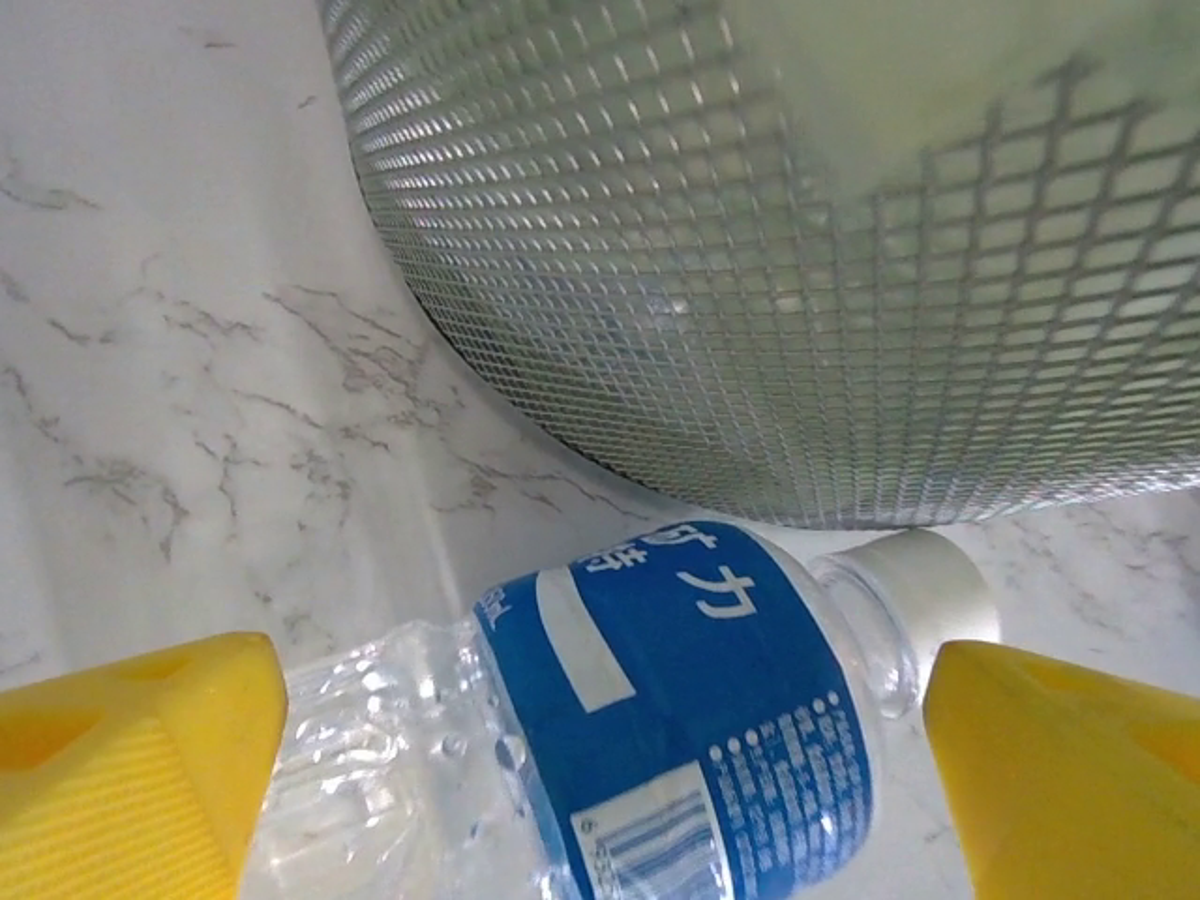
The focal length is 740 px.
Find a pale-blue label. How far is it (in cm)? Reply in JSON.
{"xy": [672, 675], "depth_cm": 10.3}
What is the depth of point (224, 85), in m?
0.173
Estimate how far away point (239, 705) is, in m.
0.085
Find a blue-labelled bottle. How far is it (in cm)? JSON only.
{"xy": [647, 720], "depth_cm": 9.9}
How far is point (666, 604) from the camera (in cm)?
11.1
